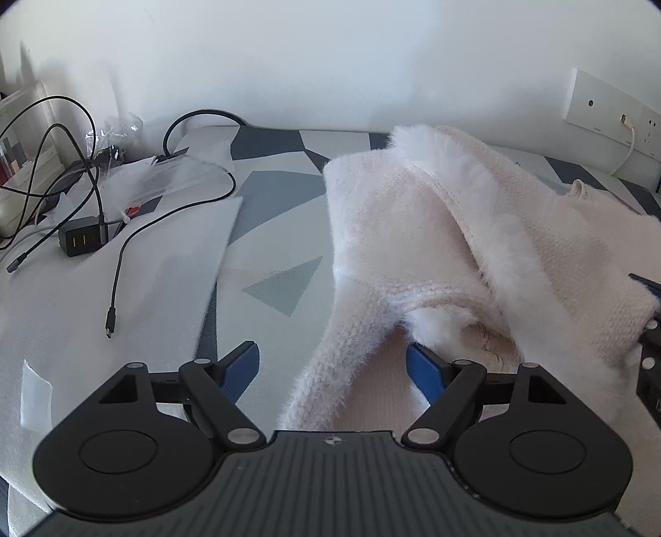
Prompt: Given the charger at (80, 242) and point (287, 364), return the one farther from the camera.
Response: The charger at (80, 242)

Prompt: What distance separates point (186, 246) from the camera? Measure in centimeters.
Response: 25.0 cm

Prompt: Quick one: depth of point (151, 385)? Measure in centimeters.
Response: 7.5 cm

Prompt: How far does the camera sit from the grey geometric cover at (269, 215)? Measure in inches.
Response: 10.5 in

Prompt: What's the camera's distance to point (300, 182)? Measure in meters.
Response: 0.299 m

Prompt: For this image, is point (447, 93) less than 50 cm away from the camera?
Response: Yes

